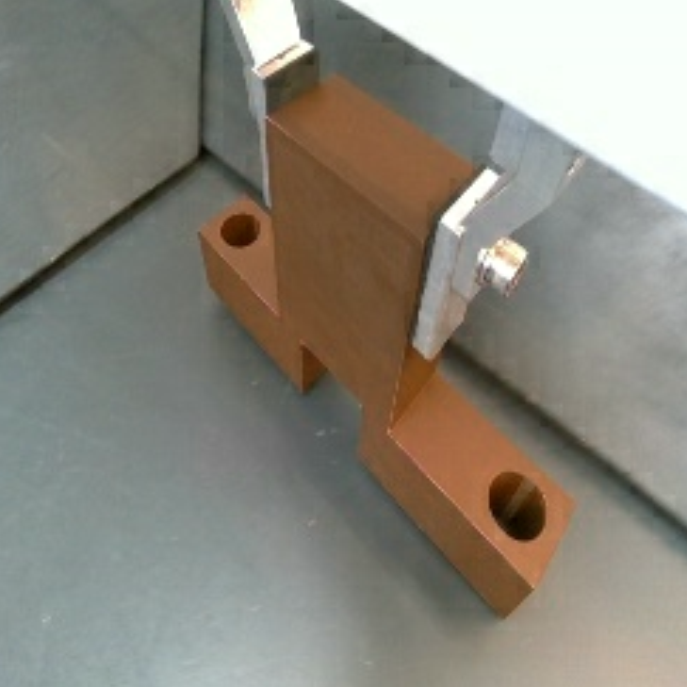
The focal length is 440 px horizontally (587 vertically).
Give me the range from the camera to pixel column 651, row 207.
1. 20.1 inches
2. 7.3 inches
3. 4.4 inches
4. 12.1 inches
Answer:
2
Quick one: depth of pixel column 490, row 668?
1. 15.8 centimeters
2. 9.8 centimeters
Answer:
1
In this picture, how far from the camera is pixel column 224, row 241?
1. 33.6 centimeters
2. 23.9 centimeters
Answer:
2
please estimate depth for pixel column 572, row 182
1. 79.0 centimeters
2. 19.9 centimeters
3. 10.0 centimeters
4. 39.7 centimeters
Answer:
2
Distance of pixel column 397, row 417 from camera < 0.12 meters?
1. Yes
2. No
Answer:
2
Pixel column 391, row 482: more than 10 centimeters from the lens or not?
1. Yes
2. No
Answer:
1
